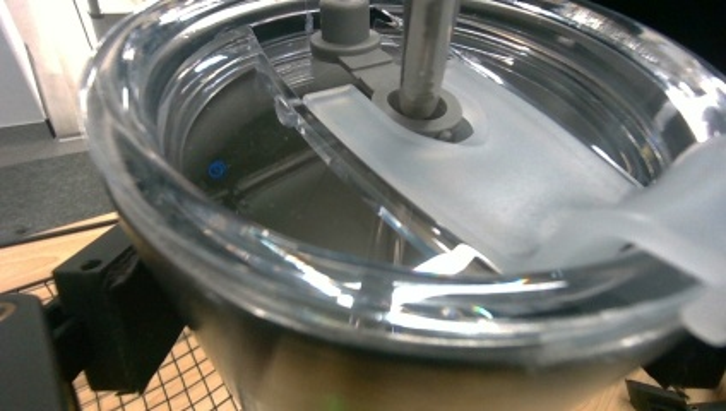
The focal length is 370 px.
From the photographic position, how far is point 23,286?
0.328m

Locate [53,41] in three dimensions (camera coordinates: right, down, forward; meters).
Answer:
(-1.420, -0.753, 1.694)

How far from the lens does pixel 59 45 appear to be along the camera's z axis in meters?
1.709

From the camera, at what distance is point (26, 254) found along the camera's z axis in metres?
0.348

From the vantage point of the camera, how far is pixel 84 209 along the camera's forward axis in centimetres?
114.7

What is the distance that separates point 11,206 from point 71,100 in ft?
2.017

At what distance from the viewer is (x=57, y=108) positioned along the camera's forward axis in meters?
1.473

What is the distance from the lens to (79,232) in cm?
37.7

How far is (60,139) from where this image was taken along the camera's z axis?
1368mm

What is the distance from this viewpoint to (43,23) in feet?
5.372

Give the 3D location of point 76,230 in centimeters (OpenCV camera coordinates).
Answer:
(-29.3, 2.5, 37.7)
